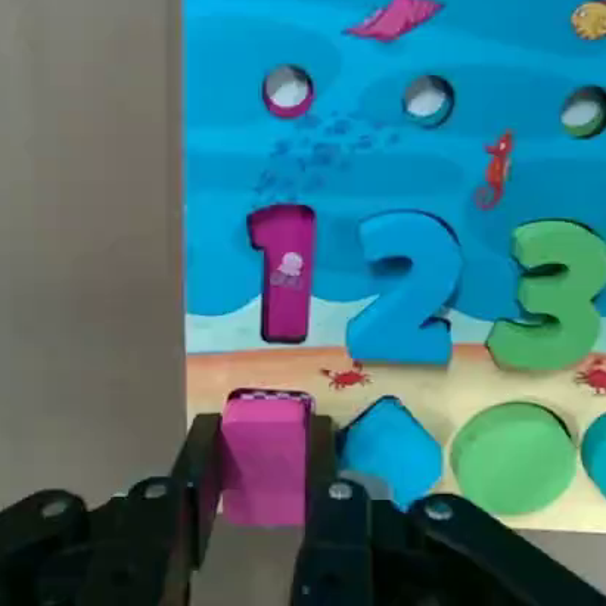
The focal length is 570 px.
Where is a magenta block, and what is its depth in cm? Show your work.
Location: (261, 429)
Opposite edges: (261, 525), (266, 399)
Size in pixels = √((266 - 261)² + (525 - 399)²) = 126 px
Physical size ≈ 3.3 cm
Depth = focal length · physical size / size in pixels = 570 · 3.3 / 126 = 14.9 cm
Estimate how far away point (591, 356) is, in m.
0.155
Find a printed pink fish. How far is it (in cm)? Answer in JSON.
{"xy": [406, 12], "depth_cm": 12.5}
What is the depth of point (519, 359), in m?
0.151
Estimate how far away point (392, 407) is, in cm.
15.3
